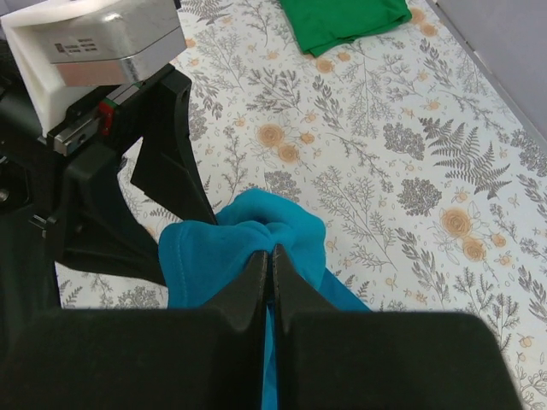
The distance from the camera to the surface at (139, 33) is 122 millimetres.
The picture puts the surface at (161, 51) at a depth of 134 millimetres.
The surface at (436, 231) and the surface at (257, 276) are 411 millimetres apart.
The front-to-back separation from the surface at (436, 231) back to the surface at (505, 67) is 89 millimetres.
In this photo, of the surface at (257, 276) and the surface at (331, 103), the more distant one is the surface at (331, 103).
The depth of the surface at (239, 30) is 582 millimetres.
